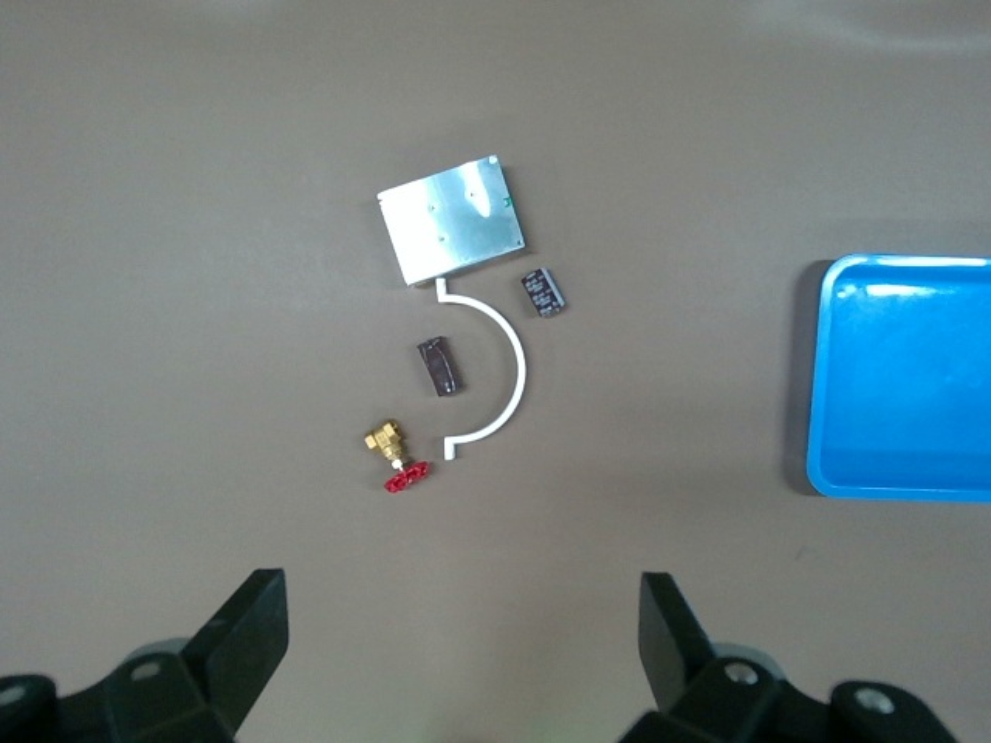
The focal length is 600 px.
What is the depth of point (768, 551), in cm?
68.9
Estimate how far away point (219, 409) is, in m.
0.678
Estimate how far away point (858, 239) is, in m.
0.654
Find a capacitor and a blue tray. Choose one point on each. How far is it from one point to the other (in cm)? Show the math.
Capacitor: pixel (542, 293), depth ~ 64.2 cm
Blue tray: pixel (906, 380), depth ~ 66.7 cm
Offset across the image ~ 42.1 cm
Depth offset = 66.7 - 64.2 = 2.5 cm
Total distance = sqrt(offset across the image**2 + depth offset**2) = sqrt(42.1**2 + 2.5**2) = 42.2 cm
